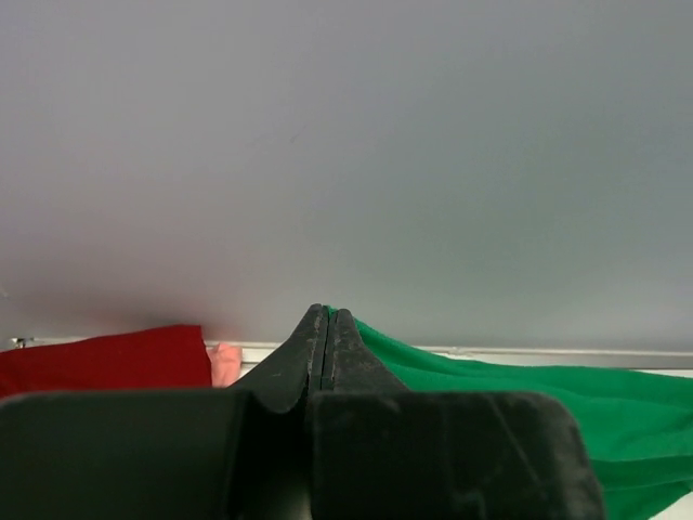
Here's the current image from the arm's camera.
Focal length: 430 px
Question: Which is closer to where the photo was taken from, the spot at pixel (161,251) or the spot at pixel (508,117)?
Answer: spot at pixel (508,117)

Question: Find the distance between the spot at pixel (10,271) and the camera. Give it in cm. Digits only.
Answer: 43.4

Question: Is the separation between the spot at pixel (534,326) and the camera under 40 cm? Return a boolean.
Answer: false

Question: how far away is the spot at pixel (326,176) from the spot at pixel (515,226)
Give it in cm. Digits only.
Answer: 20.3

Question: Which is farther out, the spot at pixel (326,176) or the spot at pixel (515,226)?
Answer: spot at pixel (515,226)

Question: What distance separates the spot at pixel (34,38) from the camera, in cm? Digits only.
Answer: 25.1

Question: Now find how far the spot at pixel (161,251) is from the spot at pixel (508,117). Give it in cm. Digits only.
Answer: 34.0

